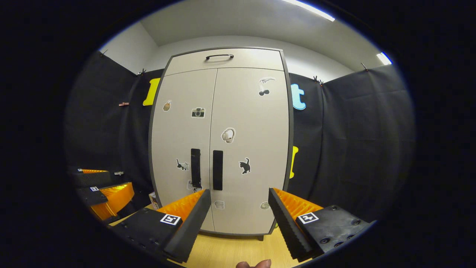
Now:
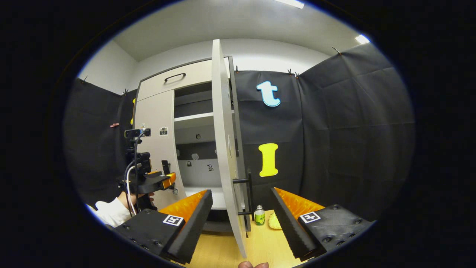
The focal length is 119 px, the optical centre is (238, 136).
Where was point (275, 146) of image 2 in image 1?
[296, 149]
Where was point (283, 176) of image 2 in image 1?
[298, 180]
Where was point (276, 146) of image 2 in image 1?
[296, 149]
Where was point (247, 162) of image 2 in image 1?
hidden
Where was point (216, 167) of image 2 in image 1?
hidden
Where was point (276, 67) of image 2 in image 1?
[303, 72]
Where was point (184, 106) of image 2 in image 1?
hidden
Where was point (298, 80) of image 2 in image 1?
[322, 88]
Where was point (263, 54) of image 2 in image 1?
[292, 59]
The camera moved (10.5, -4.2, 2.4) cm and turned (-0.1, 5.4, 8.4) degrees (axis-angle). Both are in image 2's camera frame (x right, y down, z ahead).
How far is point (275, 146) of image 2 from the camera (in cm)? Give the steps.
Match in image 1: (296, 149)
Lens distortion: too large to triangulate
Estimated depth ≈ 98.2 cm
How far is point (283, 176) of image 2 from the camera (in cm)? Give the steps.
Match in image 1: (298, 180)
Lens distortion: too large to triangulate
Estimated depth ≈ 97.5 cm
